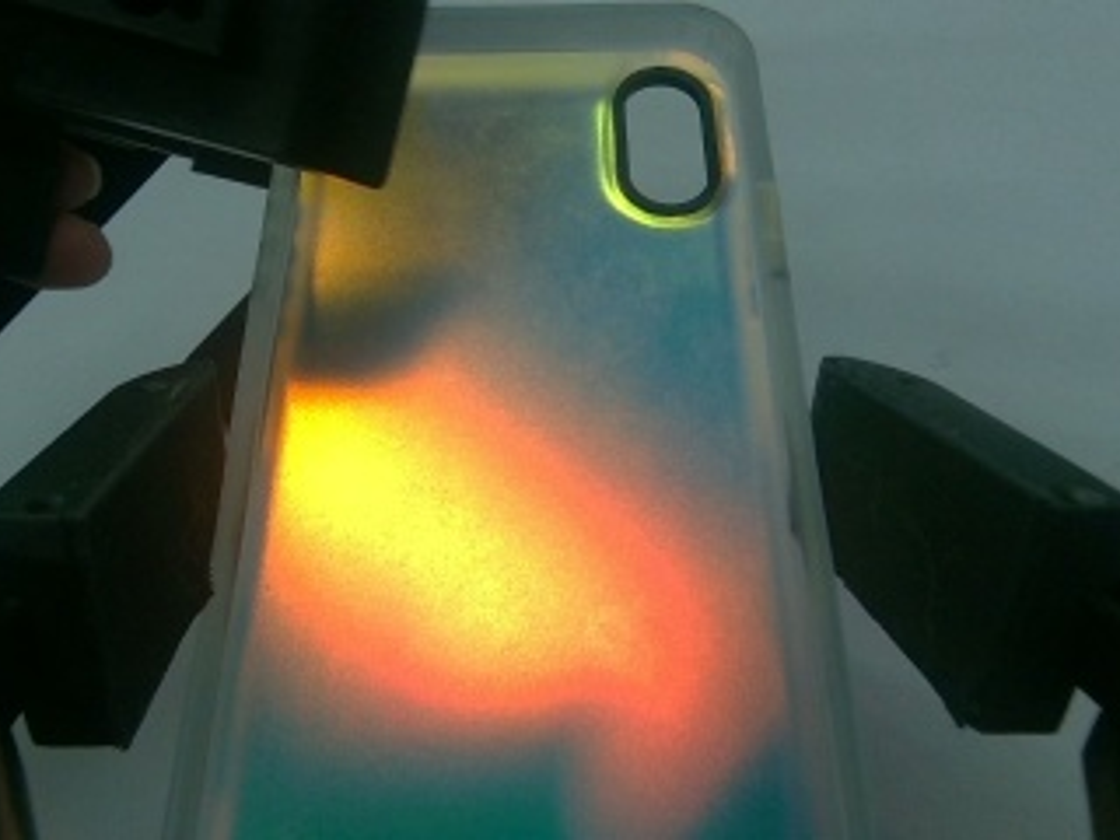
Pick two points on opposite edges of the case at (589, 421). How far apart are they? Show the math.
Physical size ~ 6.6 cm
Opposite edges: (236, 421), (806, 421)
Apparent size = 806 - 236 = 570 px
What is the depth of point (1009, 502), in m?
0.066
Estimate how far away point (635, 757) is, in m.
0.072
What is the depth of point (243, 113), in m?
0.080
